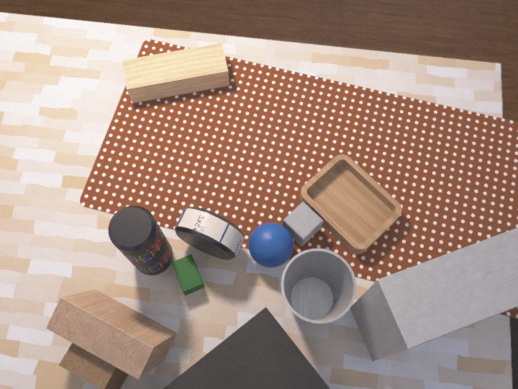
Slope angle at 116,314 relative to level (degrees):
71
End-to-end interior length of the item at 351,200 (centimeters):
10.3
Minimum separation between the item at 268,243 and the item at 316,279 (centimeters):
1.9
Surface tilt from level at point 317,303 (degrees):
0
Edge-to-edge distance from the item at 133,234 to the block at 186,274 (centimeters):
0.5
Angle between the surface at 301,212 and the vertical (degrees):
90
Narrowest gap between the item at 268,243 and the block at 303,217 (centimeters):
0.5
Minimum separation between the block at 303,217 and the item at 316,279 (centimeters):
3.4
